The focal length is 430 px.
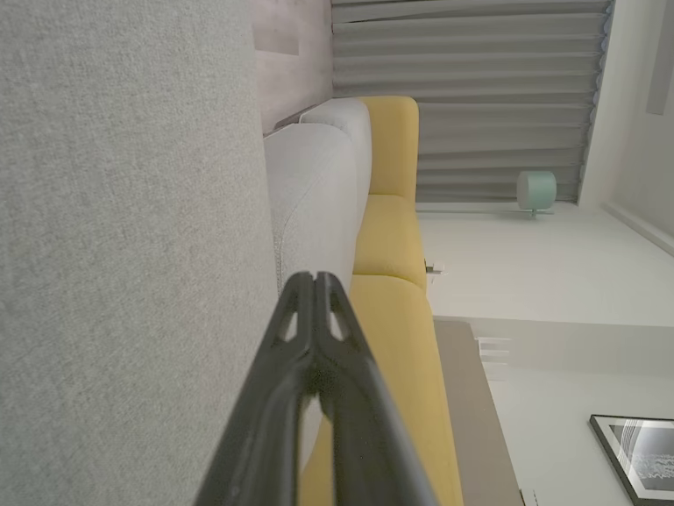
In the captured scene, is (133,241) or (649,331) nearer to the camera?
(133,241)

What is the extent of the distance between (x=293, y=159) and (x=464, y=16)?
2.861 metres

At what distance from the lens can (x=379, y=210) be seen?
2.507 m

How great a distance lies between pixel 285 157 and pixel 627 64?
3309mm

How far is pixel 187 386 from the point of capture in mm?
224

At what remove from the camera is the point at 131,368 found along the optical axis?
178 mm

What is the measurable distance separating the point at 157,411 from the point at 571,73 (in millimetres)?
3867

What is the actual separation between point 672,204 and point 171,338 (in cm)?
350.2

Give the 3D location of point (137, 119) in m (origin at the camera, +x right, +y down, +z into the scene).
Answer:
(-0.087, -0.058, 0.181)

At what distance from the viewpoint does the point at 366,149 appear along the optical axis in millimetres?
2204

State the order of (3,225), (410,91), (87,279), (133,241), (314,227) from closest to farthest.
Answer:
(3,225) < (87,279) < (133,241) < (314,227) < (410,91)

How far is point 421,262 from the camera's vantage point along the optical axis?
1.992 m

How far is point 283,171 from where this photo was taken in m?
0.875

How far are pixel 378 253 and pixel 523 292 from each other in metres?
0.878

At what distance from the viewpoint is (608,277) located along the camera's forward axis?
2426 mm

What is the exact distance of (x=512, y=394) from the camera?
6.427 feet

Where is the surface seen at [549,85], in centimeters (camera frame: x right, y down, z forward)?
(161.0, -127.7, 332.6)

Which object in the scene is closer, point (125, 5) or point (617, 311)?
point (125, 5)

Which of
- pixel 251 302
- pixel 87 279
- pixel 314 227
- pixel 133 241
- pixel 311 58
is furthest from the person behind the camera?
pixel 311 58

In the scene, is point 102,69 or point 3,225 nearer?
point 3,225

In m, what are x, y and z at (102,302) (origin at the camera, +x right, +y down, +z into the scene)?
(-0.091, 0.019, 0.160)

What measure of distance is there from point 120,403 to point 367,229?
2065 millimetres

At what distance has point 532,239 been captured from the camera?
2956mm
